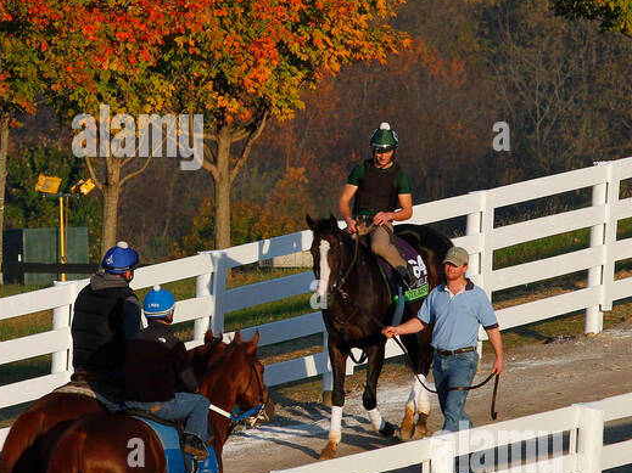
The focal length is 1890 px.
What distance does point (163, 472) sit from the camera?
11538mm

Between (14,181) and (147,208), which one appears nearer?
(14,181)

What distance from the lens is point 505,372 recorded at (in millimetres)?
18125

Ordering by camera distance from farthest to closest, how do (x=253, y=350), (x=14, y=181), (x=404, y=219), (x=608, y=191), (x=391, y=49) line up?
(x=14, y=181)
(x=391, y=49)
(x=608, y=191)
(x=404, y=219)
(x=253, y=350)

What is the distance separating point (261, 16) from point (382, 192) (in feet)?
45.1

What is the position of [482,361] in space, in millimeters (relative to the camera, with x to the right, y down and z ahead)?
(1616, 1220, 18673)

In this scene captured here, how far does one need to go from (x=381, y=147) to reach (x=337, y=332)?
1650mm

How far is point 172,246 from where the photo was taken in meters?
61.0

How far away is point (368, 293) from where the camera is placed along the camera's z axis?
15490 mm

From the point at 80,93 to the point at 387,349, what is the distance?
32.9ft

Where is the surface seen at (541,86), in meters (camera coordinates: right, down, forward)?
(9.37, -6.27, 80.06)

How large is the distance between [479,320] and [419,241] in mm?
1837

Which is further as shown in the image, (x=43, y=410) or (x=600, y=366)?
(x=600, y=366)

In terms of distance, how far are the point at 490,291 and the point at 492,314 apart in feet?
14.7

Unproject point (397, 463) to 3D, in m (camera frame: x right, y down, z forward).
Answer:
(0.47, 1.32, 11.06)

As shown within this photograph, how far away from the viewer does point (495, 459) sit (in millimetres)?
13156

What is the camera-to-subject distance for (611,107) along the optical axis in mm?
76919

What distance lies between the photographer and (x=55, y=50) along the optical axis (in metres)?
27.7

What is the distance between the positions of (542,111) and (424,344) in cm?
6535

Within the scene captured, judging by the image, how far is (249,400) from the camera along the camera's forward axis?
13019 millimetres

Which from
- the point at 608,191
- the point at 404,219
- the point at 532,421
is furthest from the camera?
the point at 608,191

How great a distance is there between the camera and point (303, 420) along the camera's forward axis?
56.7 ft

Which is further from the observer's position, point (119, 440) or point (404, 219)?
point (404, 219)
